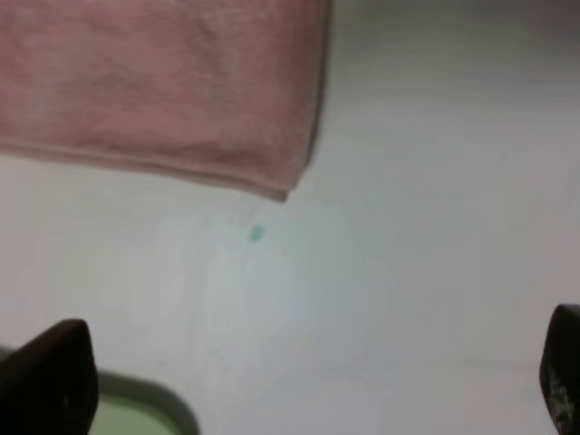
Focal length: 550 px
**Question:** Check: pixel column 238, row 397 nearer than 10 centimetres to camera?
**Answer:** No

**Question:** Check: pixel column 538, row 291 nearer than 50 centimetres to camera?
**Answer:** Yes

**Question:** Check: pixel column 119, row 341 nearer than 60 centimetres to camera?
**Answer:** Yes

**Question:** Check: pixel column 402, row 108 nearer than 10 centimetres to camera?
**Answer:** No

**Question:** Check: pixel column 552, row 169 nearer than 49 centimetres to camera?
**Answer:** Yes

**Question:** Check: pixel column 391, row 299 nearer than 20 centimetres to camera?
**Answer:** No

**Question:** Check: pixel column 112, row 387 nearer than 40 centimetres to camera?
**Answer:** Yes

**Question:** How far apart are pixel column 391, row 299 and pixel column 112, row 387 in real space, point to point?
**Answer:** The distance is about 15.4 centimetres.

